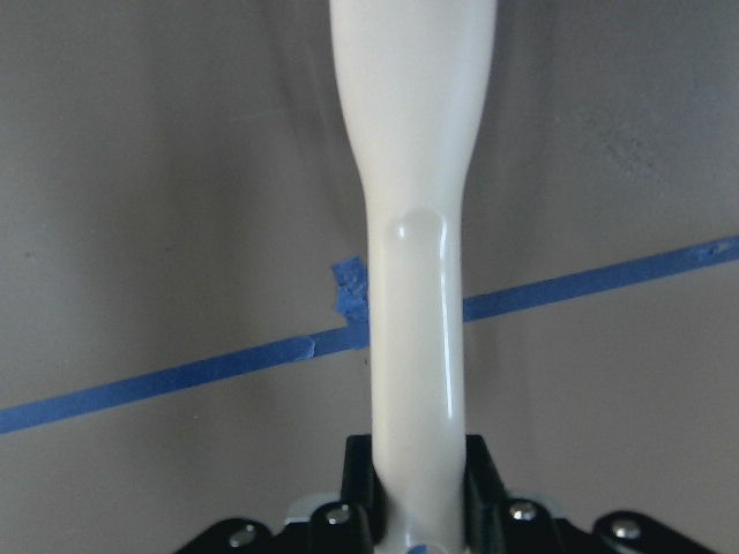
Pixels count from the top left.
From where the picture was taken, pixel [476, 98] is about 13.6 cm away.
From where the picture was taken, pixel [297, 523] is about 11.3 cm away.
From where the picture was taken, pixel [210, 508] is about 23.1 cm away.
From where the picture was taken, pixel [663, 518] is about 24.3 cm away.
